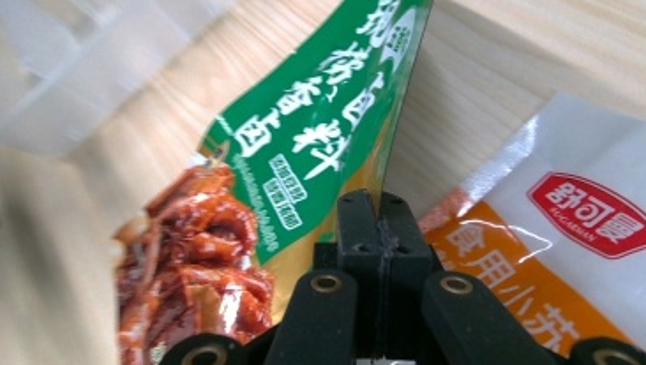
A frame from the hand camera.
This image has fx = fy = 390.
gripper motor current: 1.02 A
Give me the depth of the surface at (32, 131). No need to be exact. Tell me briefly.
The camera is 255 mm from the surface at (32, 131).
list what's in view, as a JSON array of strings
["green packet with food picture", "white and orange packet", "black gripper", "translucent plastic container", "light wood-grain surface"]
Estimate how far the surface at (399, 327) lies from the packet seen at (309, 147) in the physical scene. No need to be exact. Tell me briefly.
I get 102 mm.
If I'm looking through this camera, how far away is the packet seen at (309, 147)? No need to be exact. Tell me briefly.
Looks like 165 mm.
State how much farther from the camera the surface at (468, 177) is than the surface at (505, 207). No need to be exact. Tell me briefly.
About 24 mm.
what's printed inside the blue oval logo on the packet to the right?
The oval is red, with white lettering.
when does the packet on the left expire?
I can't tell the expiry date from this photo.
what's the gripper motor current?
1.02 A
